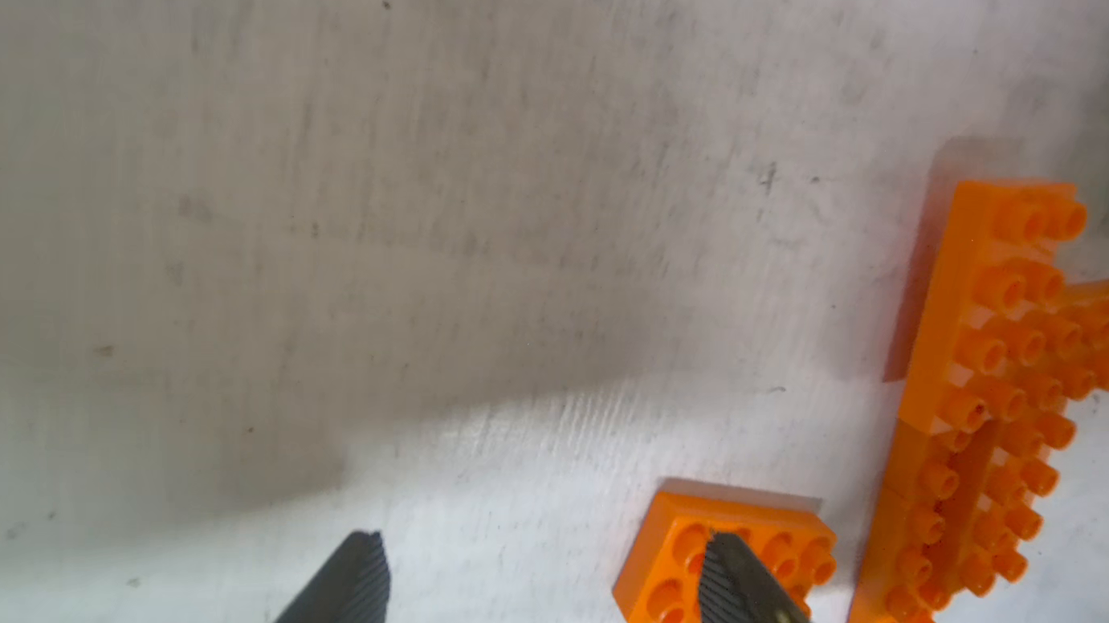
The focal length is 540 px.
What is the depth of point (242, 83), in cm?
8.4
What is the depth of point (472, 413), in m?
0.114
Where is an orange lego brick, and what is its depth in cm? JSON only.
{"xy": [994, 292], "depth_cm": 13.2}
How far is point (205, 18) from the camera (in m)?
0.080
